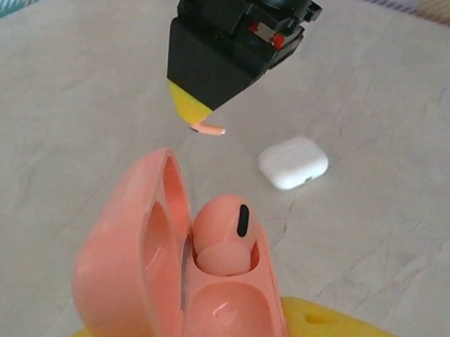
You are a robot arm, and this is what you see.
the white case at column 295, row 161 span across:
2.2 in
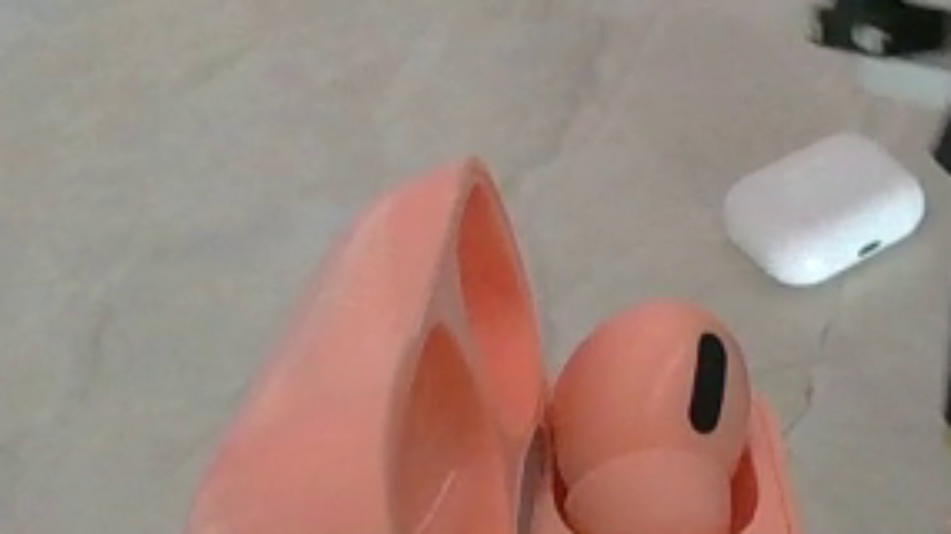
the small white case span across:
2.3 in
